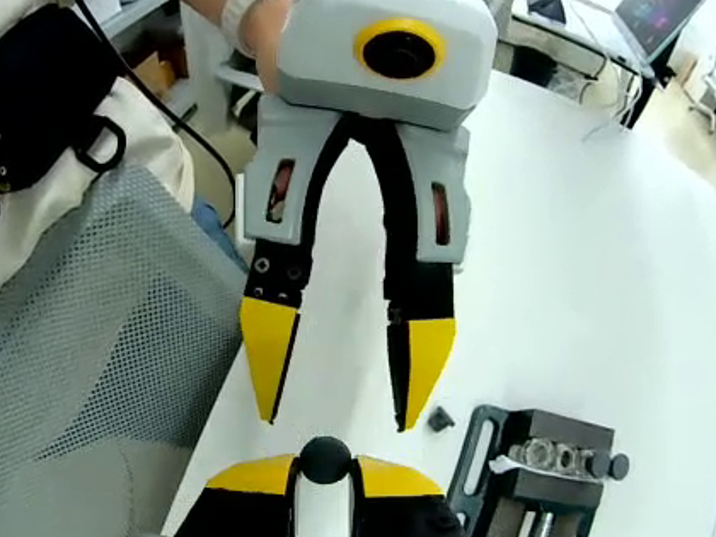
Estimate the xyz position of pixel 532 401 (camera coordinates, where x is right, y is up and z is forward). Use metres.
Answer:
(0.143, -0.103, 0.252)

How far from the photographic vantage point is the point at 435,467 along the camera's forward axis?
0.227 meters

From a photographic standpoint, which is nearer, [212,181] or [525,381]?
[525,381]

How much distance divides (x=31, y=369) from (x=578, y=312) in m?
0.432

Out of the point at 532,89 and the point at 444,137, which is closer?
the point at 444,137

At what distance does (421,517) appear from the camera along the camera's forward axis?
6.9 cm

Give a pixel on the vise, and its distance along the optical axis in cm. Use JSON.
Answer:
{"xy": [553, 486], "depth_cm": 18.0}

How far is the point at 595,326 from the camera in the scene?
0.286 m

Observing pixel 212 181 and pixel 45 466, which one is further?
pixel 212 181

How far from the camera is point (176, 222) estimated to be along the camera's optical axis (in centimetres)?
21.9

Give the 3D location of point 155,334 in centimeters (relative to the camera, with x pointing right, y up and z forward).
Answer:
(-14.4, -4.7, 22.6)

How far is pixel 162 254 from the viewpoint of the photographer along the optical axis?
21.8 centimetres

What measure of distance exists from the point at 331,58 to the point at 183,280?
194 millimetres

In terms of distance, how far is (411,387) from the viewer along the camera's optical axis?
0.137 m

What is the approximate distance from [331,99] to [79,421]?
0.254 meters

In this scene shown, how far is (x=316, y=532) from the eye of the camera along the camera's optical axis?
19.9 cm

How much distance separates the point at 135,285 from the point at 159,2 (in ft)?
4.736

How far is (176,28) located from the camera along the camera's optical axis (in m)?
1.244

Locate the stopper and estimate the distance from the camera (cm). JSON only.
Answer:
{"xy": [326, 457], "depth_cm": 11.3}
